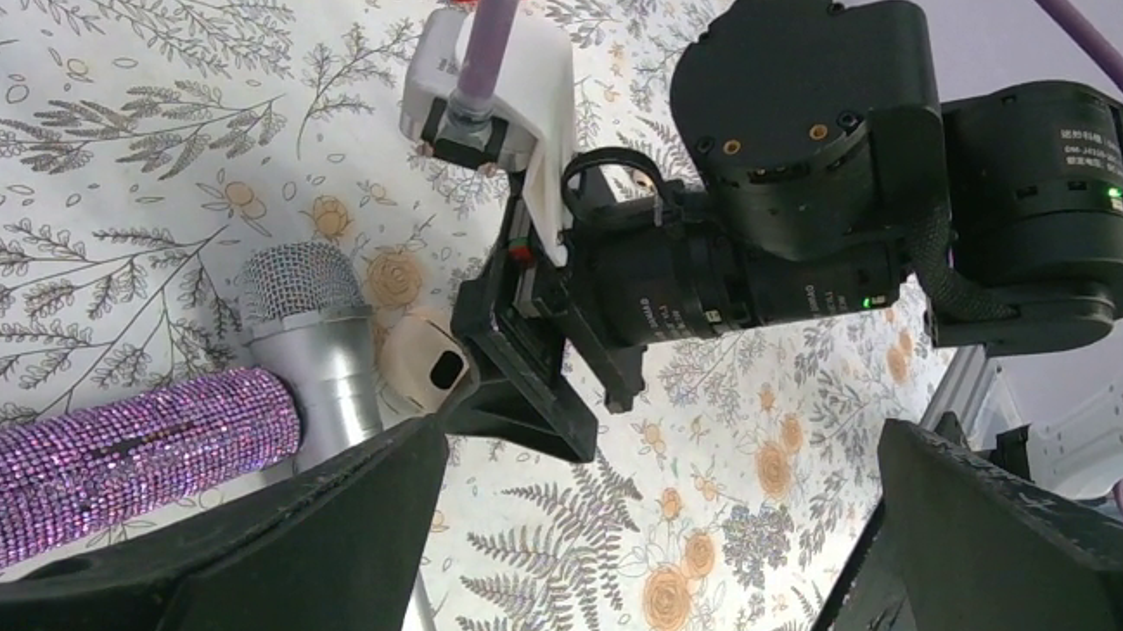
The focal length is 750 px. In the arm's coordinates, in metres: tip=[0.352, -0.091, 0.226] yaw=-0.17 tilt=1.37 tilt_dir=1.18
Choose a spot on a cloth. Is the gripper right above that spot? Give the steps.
Cloth: pixel (166, 54)
Going straight down, the gripper lands at: (265, 540)
Gap right in the image ≈ -0.078 m
Gap up in the image ≈ 0.185 m
Image right, in the arm's axes = (cos(yaw), sin(yaw)) = (cos(-0.17), sin(-0.17)) = (0.986, -0.169)
Image up, in the arm's axes = (-sin(yaw), cos(yaw)) = (0.169, 0.986)
Move = gap right × image right + gap up × image up = -0.078 × (0.986, -0.169) + 0.185 × (0.169, 0.986) = (-0.046, 0.196) m
New position = tip + move = (0.352, -0.091) + (-0.046, 0.196) = (0.306, 0.105) m
Length of the move = √((-0.046)² + 0.196²) = 0.201 m
Lined up (within 0.02 m)? 0.201 ≥ 0.02, so no
